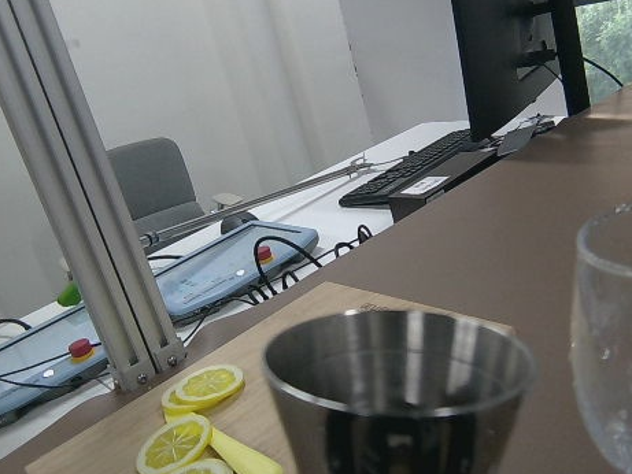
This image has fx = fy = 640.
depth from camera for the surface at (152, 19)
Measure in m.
Roughly 2.57 meters

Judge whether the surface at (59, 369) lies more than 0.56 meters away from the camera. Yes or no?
Yes

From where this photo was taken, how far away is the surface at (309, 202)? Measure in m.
Roughly 1.41 meters

